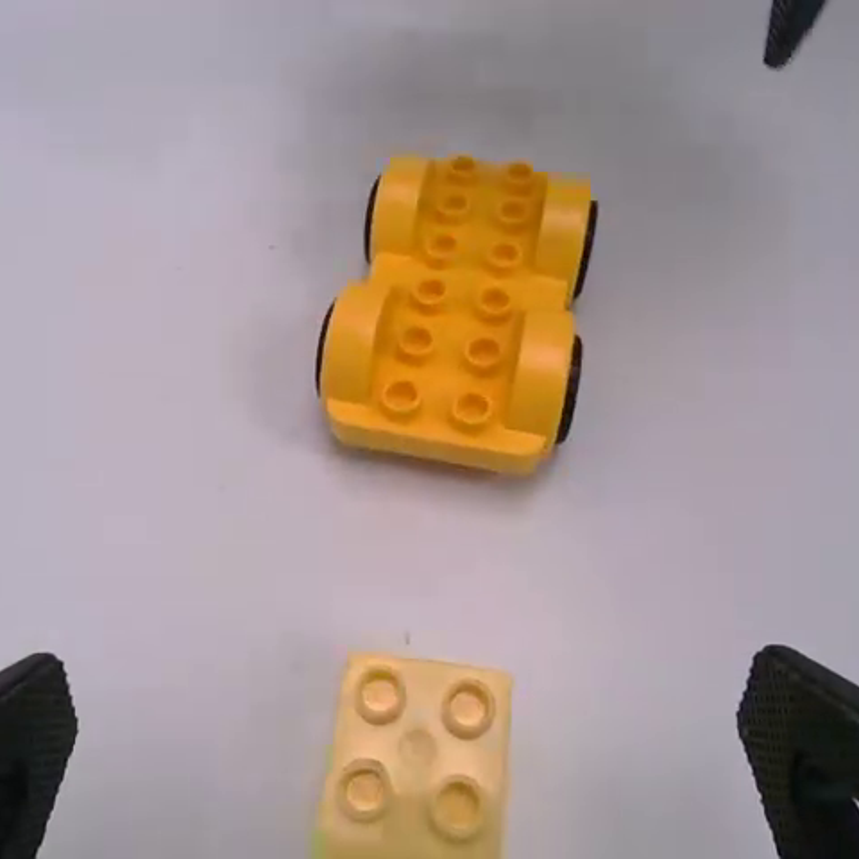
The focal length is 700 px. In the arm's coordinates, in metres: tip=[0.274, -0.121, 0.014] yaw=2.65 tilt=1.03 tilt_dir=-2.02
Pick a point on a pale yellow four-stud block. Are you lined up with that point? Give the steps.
Pale yellow four-stud block: pixel (416, 761)
Going straight down, the gripper lands at: (424, 735)
Offset right in the picture ≈ -0.002 m
Offset up in the picture ≈ -0.005 m
Picture right, in the arm's axes = (cos(yaw), sin(yaw)) = (cos(2.65), sin(2.65)) = (-0.882, 0.472)
Picture up, in the arm's axes = (-sin(yaw), cos(yaw)) = (-0.472, -0.882)
Move = offset right × picture right + offset up × picture up = -0.002 × (-0.882, 0.472) + (-0.005) × (-0.472, -0.882) = (0.004, 0.003) m
Goal = tip + move = (0.274, -0.121) + (0.004, 0.003) = (0.278, -0.118) m
Distance to move = √(0.004² + 0.003²) = 0.005 m
Lined up (within 0.02 m)? 0.005 < 0.02, so yes
